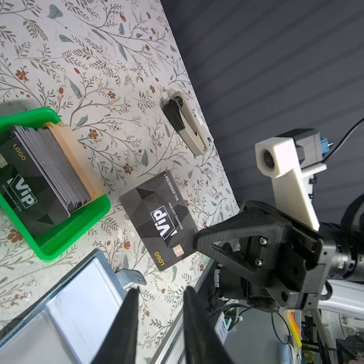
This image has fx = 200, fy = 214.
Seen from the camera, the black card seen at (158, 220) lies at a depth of 19.5 cm.
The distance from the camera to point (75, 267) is 23.4 cm.
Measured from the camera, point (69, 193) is 20.2 cm away.
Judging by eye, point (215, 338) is 6.6 cm from the camera.
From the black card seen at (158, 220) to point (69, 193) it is 9.7 cm.
